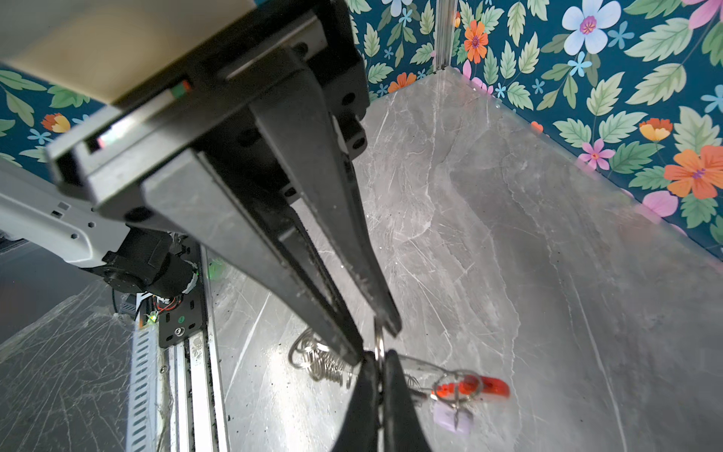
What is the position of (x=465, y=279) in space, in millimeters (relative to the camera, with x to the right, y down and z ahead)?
(137, 92, 403)

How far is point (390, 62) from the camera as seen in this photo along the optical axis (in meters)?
0.703

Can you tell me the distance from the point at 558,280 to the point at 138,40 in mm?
480

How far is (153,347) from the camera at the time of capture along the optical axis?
0.402 m

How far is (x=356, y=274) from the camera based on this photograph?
81mm

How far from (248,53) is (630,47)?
0.556 m

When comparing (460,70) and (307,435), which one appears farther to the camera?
(460,70)

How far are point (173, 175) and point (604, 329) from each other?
1.580 ft

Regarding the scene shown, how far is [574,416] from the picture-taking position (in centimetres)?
30.2

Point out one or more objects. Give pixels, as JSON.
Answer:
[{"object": "pale lilac key", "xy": [449, 422]}]

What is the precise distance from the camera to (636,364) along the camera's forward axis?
0.320 meters

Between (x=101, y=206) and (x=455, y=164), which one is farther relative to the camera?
(x=455, y=164)

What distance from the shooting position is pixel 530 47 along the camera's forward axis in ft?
1.703

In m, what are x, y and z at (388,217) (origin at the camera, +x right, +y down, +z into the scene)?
(0.020, 0.000, 0.480)

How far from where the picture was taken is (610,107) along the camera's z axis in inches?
17.18

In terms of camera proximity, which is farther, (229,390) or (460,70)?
(460,70)

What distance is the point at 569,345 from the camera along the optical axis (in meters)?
0.340

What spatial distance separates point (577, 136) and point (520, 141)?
0.331ft
